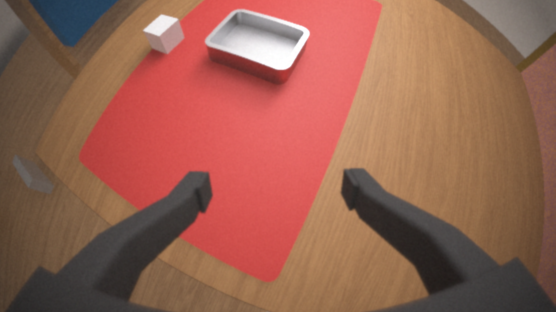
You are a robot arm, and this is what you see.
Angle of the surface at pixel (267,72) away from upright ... 0 deg
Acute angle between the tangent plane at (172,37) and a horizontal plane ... 90 deg
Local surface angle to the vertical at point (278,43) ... 90 deg
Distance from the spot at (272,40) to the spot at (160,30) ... 16.2 centimetres
